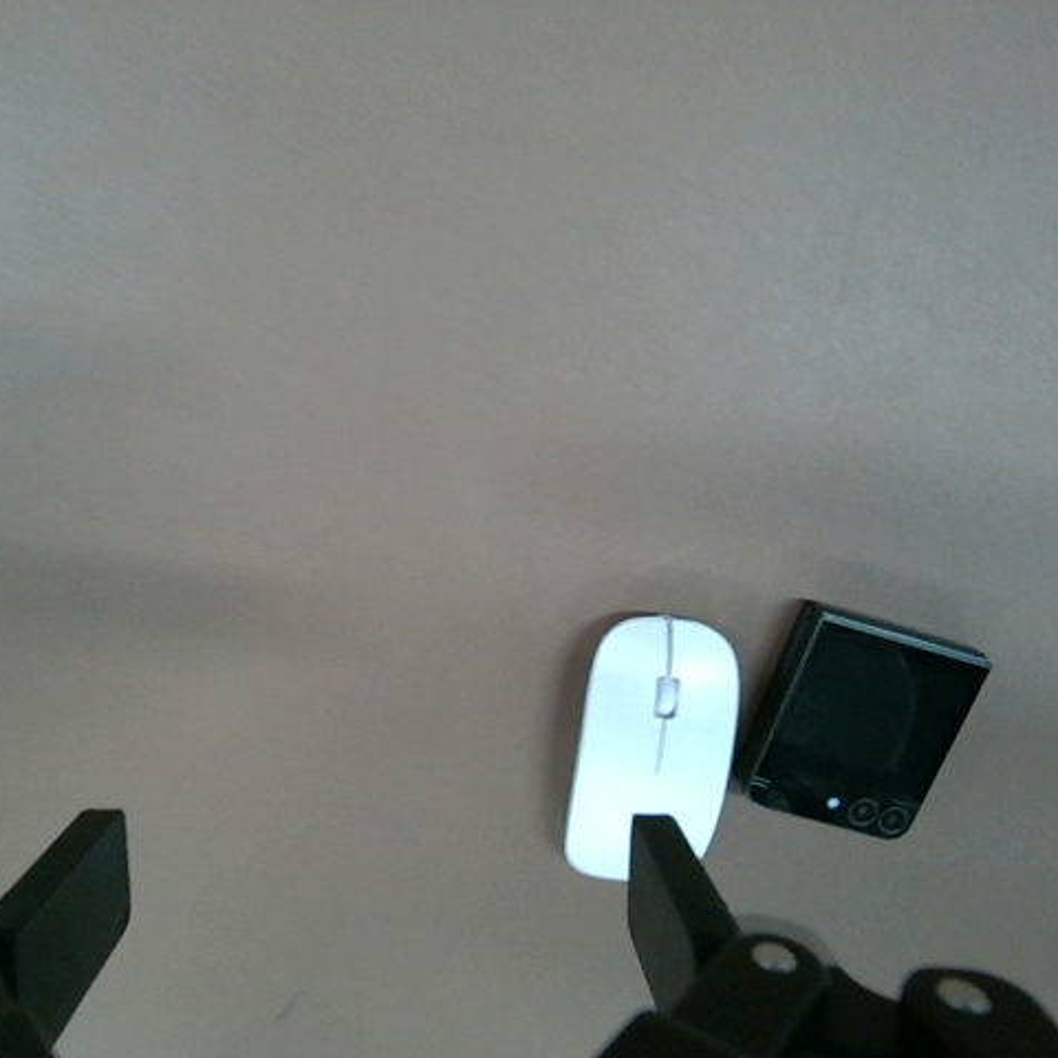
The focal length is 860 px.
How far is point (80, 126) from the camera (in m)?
0.283
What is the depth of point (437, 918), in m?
0.355
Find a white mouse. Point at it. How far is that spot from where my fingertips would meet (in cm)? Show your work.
Where the fingertips would meet: at (378, 861), depth ≈ 16.4 cm
White mouse: at (662, 684), depth ≈ 31.1 cm
Forward = object depth − fingertip depth = 31.1 − 16.4 = 14.7 cm
Right of the fingertips ≈ 9.4 cm
Down from the fingertips ≈ -0.9 cm
Distance = √(forward² + right² + down²) = √(14.7² + 9.4² + (-0.9)²) = 17.5 cm
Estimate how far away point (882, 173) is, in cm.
29.2
